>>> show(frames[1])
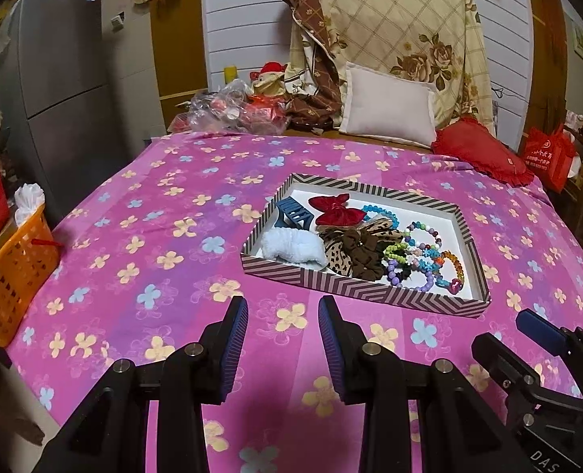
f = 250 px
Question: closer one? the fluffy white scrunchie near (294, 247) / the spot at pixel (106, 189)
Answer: the fluffy white scrunchie near (294, 247)

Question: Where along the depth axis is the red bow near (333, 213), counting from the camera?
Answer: 38.7 centimeters

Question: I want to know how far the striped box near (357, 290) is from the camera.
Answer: 27.6 centimeters

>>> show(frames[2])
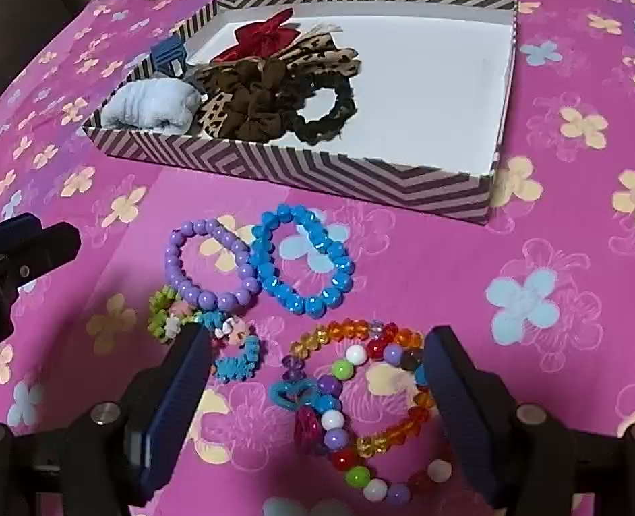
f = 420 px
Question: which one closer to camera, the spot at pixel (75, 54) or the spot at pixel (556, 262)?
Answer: the spot at pixel (556, 262)

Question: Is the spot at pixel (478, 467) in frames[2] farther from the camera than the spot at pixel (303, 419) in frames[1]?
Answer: no

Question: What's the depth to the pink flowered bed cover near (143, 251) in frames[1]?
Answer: 35.6 centimeters

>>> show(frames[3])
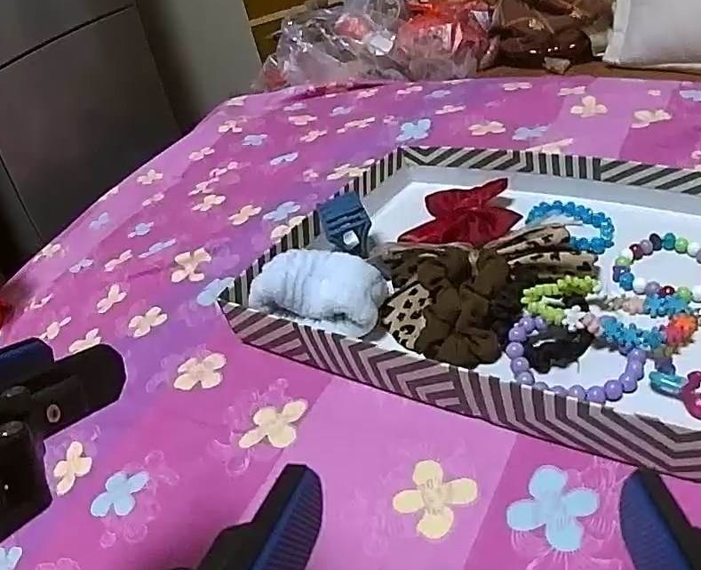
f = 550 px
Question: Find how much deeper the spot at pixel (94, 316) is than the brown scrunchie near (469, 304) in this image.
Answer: 20.6 centimeters

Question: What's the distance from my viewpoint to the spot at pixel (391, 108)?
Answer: 74.0 centimeters

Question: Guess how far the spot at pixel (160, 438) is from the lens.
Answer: 32.2 centimeters

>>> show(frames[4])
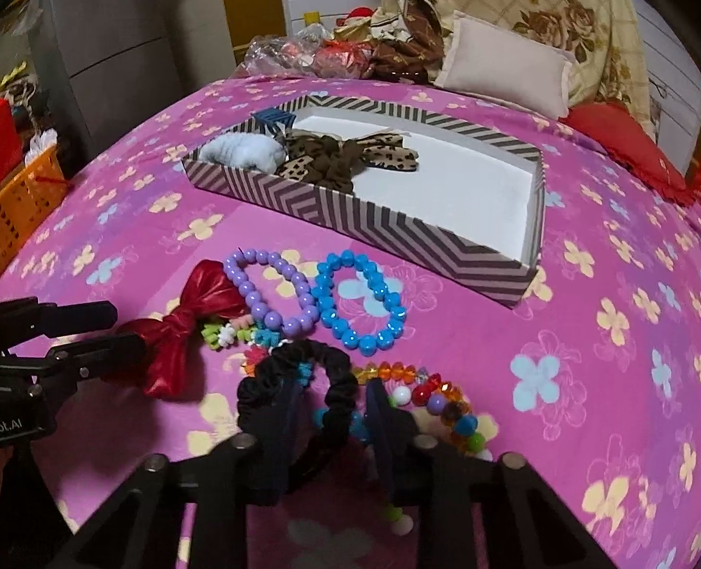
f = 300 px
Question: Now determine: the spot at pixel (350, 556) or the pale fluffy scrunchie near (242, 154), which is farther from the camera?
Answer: the pale fluffy scrunchie near (242, 154)

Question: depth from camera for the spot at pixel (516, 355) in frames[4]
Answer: 14.8 centimeters

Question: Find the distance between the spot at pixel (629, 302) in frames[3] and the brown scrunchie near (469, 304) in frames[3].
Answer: 9.3 centimeters

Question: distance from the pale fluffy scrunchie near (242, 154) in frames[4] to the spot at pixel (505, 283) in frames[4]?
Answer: 24.8 centimeters

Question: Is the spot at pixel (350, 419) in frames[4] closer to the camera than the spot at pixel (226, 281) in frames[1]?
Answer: yes

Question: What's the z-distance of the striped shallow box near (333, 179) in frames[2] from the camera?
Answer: 22.3 centimeters

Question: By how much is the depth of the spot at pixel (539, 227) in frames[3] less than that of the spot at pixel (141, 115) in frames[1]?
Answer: 92.9 centimeters

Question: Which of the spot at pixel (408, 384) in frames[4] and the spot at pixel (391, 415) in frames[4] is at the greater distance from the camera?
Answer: the spot at pixel (408, 384) in frames[4]

